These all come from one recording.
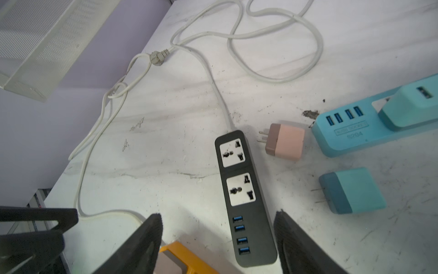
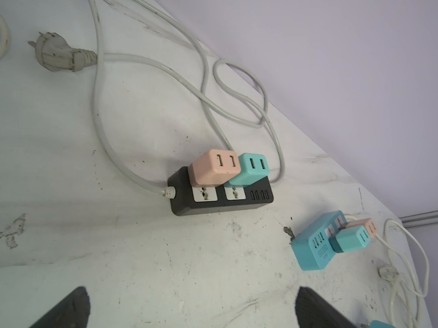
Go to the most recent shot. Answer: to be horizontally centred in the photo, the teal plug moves left.
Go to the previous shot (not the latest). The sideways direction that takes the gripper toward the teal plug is right.
